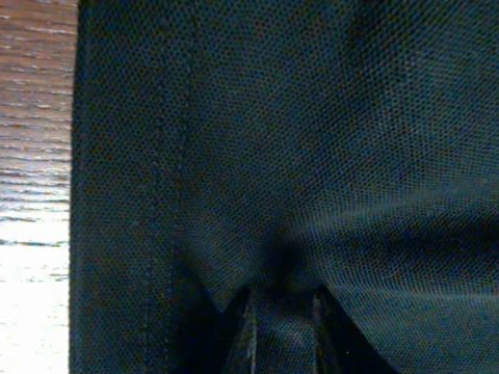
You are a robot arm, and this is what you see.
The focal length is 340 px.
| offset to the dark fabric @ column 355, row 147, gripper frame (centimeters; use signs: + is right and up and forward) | 1.6, 4.7, 0.2 |
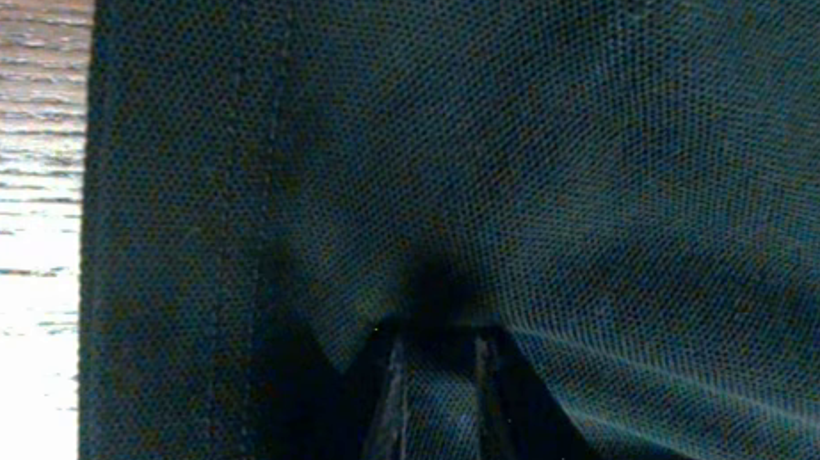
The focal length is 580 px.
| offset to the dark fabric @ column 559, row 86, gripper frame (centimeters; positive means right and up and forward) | 1.7, 4.5, 0.7 |
